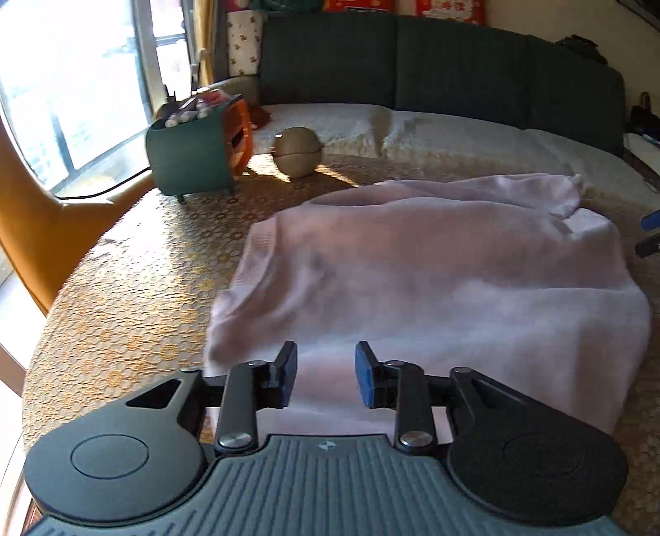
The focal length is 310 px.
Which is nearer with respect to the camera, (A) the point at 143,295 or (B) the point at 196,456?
(B) the point at 196,456

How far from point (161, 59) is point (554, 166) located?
1525 millimetres

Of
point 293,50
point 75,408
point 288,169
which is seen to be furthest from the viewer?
point 293,50

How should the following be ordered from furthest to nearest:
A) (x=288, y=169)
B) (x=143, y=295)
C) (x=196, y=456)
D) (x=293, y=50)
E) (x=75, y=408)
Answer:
(x=293, y=50)
(x=288, y=169)
(x=143, y=295)
(x=75, y=408)
(x=196, y=456)

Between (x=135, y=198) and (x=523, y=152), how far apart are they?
113.8cm

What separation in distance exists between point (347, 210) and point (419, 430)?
303 millimetres

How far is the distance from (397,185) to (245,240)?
0.222 metres

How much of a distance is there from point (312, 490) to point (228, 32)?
1580mm

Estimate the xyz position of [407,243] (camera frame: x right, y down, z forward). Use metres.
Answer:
(0.087, -0.034, 0.317)

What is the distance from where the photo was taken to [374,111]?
1069 millimetres

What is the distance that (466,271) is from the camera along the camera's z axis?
0.961 ft

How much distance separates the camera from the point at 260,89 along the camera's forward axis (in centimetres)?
124.3

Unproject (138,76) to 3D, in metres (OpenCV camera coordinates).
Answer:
(-0.729, -0.777, 0.854)

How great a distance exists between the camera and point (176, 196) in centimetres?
48.6

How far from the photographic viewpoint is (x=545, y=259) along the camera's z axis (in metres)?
0.282

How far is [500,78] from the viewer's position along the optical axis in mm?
969

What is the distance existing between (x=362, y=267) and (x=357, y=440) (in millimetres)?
262

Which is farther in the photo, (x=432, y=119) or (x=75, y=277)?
(x=432, y=119)

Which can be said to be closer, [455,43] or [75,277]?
[75,277]

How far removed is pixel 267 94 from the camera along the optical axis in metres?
1.250

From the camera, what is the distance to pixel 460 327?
24.5 cm

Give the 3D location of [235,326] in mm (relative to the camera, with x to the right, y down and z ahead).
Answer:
(-80, 46, 268)

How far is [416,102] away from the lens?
1.130 metres
